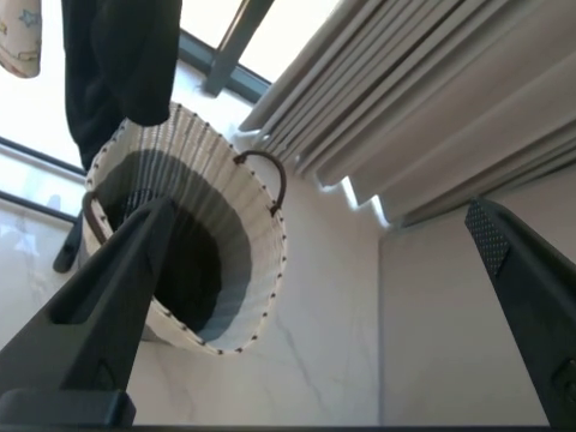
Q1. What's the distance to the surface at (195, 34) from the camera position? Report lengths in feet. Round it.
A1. 5 feet.

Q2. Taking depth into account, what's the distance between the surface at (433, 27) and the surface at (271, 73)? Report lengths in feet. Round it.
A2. 2 feet.

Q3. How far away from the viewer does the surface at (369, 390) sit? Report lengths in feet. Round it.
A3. 4 feet.

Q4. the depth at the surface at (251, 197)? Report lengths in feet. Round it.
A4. 3 feet.

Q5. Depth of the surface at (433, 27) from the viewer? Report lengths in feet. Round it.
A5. 3 feet.

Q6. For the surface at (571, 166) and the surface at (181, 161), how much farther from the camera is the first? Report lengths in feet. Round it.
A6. 1 foot.

